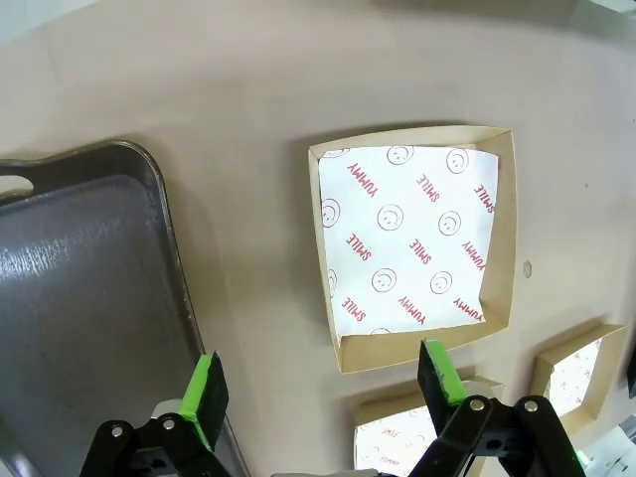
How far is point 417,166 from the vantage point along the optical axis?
22.2 cm

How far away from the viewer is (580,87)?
227 millimetres

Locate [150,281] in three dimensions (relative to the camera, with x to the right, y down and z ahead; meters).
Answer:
(-0.108, 0.025, 0.216)

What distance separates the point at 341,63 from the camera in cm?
20.2

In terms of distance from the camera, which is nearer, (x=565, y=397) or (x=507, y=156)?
(x=507, y=156)

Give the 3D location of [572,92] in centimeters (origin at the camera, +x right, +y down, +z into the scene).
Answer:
(21.3, -12.6, 22.7)

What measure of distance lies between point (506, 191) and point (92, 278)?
0.941 feet

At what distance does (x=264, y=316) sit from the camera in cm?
23.7

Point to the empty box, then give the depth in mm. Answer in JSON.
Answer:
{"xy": [412, 243], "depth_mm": 238}

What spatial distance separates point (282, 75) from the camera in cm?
19.9

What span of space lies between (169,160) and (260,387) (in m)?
0.17

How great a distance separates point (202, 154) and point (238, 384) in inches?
6.42

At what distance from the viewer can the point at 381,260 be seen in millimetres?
238

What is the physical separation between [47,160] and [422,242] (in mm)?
247

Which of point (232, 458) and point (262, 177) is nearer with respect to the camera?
point (262, 177)

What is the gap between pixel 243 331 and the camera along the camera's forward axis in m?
0.24

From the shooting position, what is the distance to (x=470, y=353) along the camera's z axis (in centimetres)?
27.2

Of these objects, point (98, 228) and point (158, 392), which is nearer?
point (98, 228)
